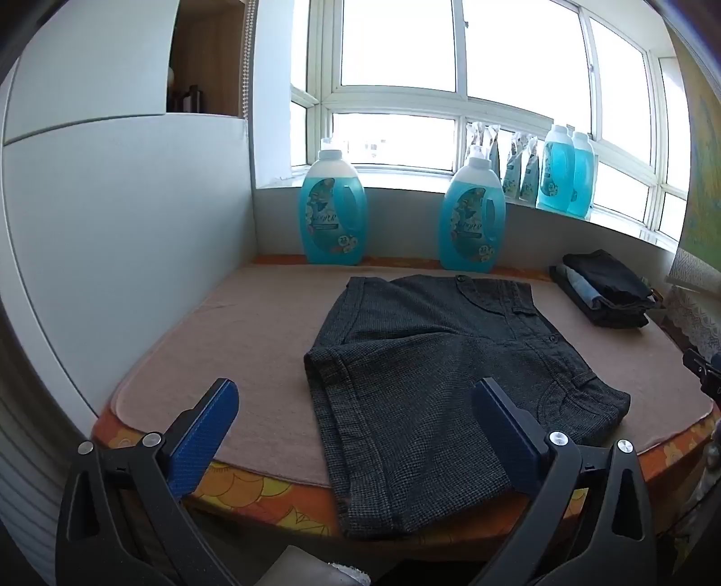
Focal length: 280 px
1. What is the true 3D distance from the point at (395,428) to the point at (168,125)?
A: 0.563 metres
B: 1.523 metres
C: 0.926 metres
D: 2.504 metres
A
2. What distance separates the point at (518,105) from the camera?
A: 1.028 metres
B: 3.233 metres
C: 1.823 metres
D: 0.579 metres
A
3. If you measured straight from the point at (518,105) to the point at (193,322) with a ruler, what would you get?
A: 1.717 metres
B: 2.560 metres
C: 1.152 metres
A
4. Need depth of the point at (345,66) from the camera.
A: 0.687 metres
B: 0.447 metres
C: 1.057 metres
C
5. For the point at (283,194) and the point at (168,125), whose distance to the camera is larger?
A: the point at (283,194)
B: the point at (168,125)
A
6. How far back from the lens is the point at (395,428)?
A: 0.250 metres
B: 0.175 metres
A
